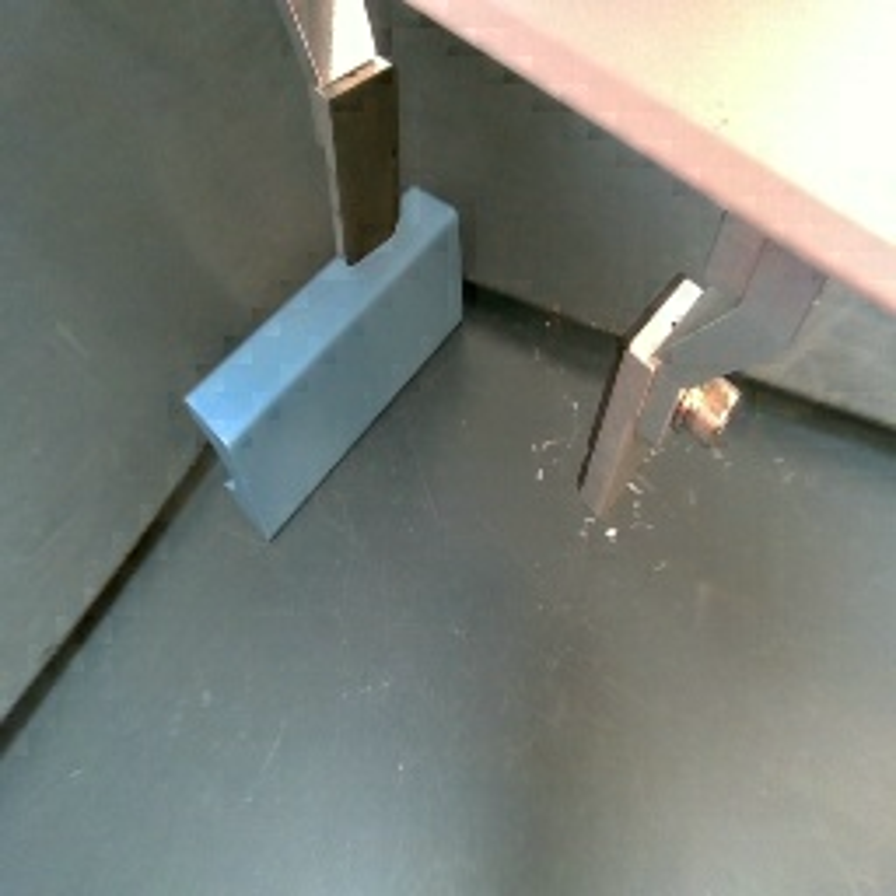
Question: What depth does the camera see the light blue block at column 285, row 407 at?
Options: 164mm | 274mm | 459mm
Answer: 164mm

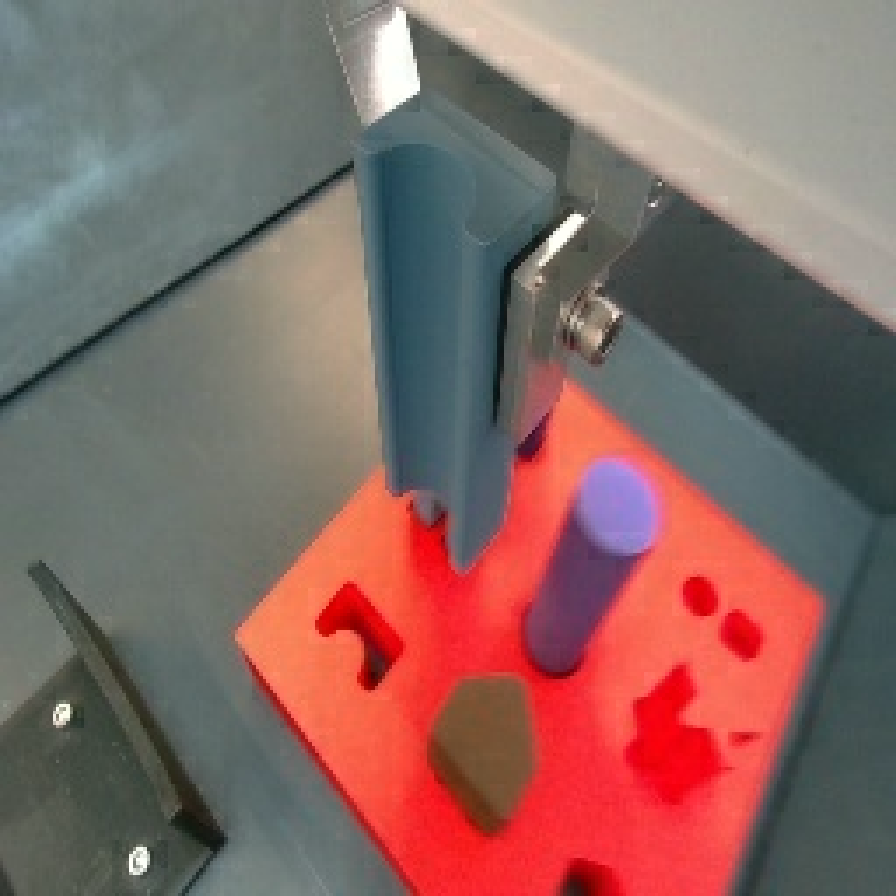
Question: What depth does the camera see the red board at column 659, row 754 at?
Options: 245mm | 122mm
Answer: 245mm

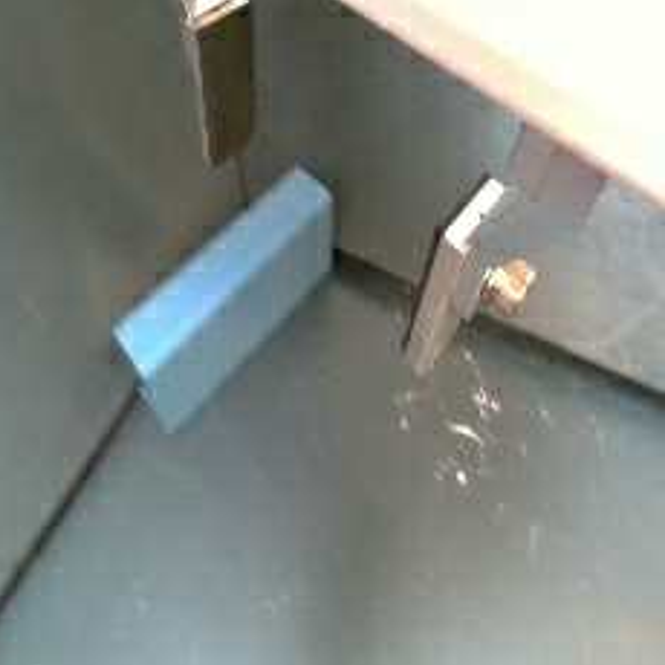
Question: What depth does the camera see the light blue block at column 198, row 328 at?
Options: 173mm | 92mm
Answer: 173mm

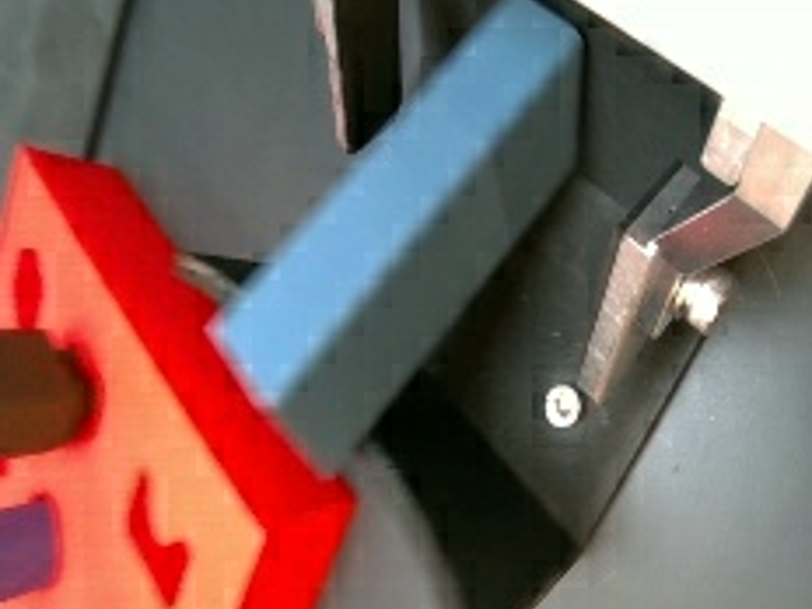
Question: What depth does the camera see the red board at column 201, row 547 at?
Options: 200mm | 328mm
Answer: 200mm

